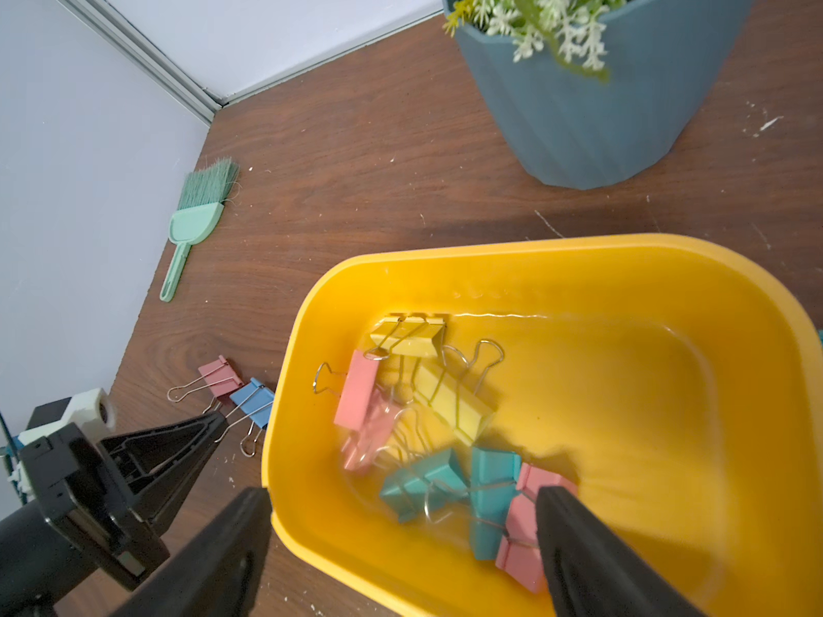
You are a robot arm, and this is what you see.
[request] Which way would a fan aimed from the pink clip near (360, 380) at the blue clip near (497, 466) push the air, left or right as seen by the camera?
[reply] Right.
[request] If I'm looking into the lens and want the blue clip near (497, 466) moved next to the pink clip near (360, 380), do I move it to my left or right?
[reply] Right.
